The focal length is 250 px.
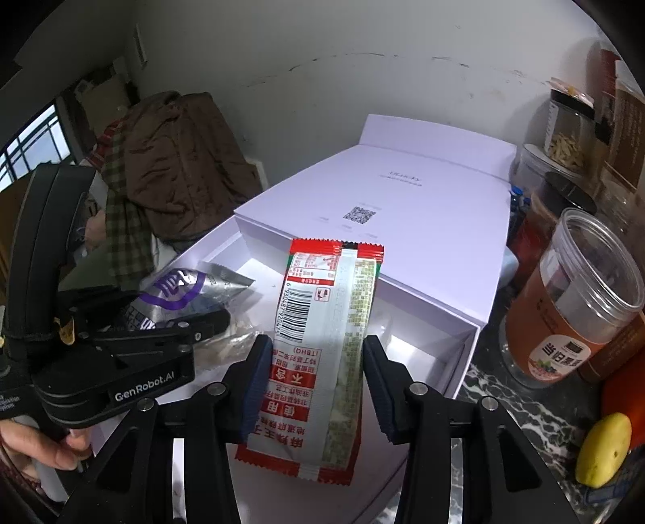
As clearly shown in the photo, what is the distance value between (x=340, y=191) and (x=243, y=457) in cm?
21.5

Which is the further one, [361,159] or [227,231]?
[361,159]

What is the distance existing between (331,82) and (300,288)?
412mm

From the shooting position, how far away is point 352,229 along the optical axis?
0.574 feet

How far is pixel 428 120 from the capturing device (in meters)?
0.282

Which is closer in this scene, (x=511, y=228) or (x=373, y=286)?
(x=373, y=286)

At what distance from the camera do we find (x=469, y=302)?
120mm

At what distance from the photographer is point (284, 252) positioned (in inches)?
7.95

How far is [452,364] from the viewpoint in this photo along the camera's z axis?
0.125 m

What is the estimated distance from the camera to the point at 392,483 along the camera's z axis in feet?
0.270

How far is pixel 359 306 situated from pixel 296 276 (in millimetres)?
40

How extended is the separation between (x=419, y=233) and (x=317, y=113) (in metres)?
0.401

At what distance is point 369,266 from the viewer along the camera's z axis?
13.8cm

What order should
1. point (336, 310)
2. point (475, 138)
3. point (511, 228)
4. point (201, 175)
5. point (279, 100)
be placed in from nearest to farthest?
point (336, 310), point (511, 228), point (475, 138), point (279, 100), point (201, 175)

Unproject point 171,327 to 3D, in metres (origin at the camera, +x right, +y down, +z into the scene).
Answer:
(-0.083, 0.029, 0.122)

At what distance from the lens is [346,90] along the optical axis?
1.122 ft

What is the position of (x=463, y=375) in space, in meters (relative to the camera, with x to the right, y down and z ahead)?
(0.069, 0.048, 0.097)
